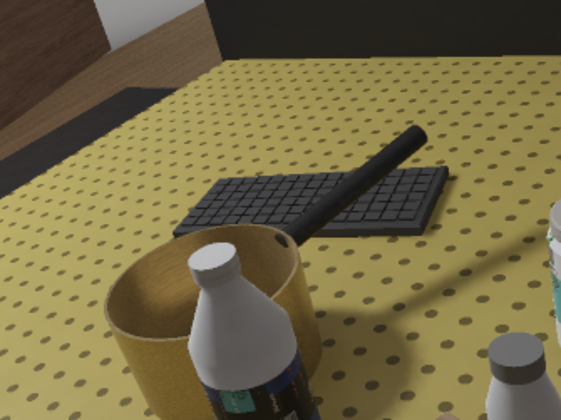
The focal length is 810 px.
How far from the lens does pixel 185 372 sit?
61.9cm

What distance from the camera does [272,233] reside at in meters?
0.720

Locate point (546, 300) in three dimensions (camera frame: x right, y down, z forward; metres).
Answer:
(0.226, 0.077, 0.684)

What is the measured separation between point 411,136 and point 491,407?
34.4 centimetres

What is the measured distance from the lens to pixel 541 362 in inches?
17.12

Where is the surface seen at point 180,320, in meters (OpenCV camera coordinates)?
(-0.096, 0.106, 0.770)

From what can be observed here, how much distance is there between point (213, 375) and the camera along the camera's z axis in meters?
0.497

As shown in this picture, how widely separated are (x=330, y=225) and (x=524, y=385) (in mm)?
442

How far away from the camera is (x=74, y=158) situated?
51.26 inches

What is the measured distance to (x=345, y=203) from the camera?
28.51 inches

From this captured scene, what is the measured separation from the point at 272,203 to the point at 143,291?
24.9 cm

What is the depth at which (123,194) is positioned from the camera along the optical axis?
111.9 centimetres

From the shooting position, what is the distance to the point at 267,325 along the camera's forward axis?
49.5 centimetres

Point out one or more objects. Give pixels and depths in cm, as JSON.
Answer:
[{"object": "bottle", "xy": [258, 389], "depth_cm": 49.7}, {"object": "keyboard", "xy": [292, 194], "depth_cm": 94.5}]
